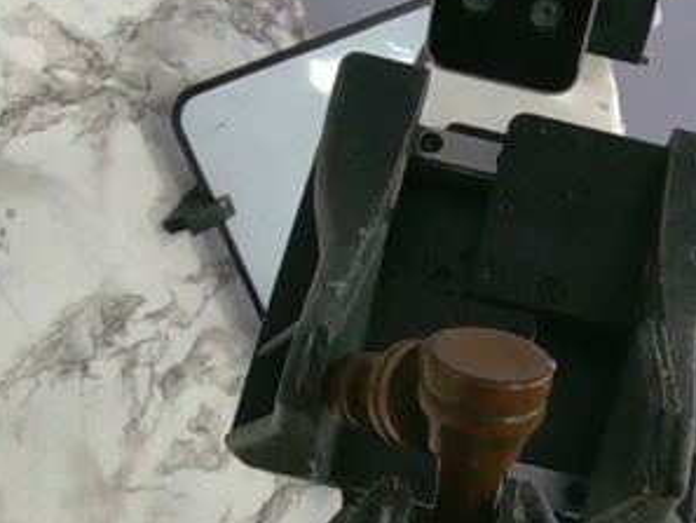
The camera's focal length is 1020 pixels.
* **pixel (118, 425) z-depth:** 570 millimeters
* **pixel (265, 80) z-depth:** 636 millimeters
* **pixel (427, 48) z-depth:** 283 millimeters
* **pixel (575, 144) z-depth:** 251 millimeters
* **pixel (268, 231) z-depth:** 657 millimeters
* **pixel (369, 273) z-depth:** 197 millimeters
